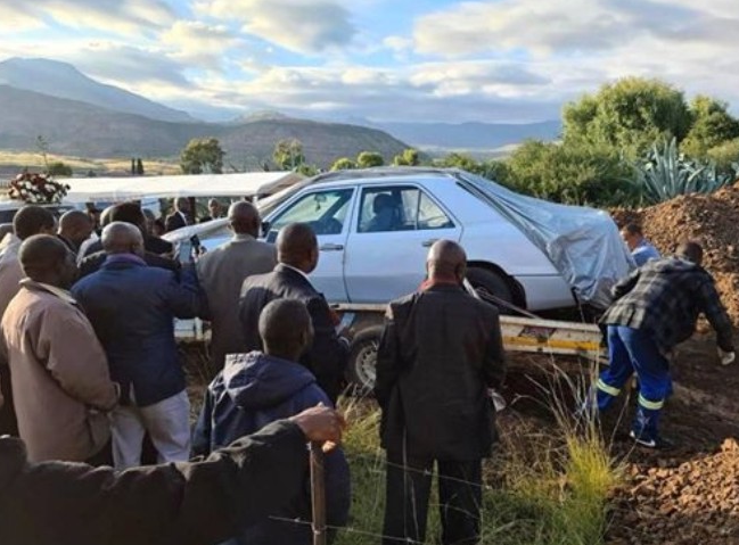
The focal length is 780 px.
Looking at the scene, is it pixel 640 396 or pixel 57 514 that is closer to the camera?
pixel 57 514

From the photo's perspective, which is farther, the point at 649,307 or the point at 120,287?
the point at 649,307

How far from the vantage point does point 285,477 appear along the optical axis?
76.9 inches

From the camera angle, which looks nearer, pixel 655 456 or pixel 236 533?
pixel 236 533

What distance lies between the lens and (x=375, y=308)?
6363 mm

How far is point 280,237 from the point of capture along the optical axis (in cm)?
405

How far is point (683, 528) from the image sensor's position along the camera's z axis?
428 cm

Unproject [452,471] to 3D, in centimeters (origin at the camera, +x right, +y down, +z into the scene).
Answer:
(42, 101, 395)

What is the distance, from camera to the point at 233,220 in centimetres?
482

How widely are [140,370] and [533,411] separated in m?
3.43

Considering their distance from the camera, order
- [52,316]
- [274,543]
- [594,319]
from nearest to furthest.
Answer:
[274,543]
[52,316]
[594,319]

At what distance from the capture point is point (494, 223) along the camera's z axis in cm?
691

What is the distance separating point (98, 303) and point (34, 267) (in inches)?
20.3

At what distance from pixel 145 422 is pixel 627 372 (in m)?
3.55

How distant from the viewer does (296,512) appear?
2.81m

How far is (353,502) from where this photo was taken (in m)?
4.62

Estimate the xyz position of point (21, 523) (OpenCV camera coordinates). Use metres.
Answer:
(-0.76, 0.55, 1.70)

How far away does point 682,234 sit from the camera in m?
11.5

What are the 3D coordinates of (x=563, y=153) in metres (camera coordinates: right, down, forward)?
(4.90, -3.03, 19.63)

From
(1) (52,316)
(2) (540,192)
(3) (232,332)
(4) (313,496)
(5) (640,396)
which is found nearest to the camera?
(4) (313,496)

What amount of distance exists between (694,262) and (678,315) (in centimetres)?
48

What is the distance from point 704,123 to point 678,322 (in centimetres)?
2766

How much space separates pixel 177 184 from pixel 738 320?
2038cm
